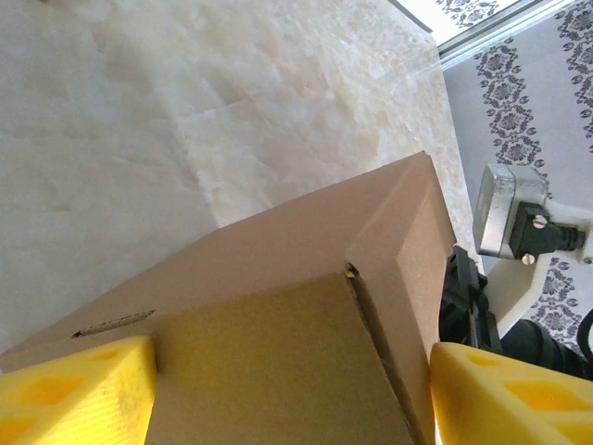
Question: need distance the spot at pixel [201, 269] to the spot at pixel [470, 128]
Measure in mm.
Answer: Roughly 727 millimeters

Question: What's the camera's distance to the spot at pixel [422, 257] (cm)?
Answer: Roughly 11.7 centimeters

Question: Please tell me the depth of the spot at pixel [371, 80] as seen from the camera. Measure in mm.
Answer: Roughly 474 millimeters

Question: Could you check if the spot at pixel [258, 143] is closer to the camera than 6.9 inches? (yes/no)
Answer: No

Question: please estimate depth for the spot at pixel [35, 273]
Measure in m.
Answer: Roughly 0.185 meters

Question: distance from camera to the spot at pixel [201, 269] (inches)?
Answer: Roughly 5.3 inches

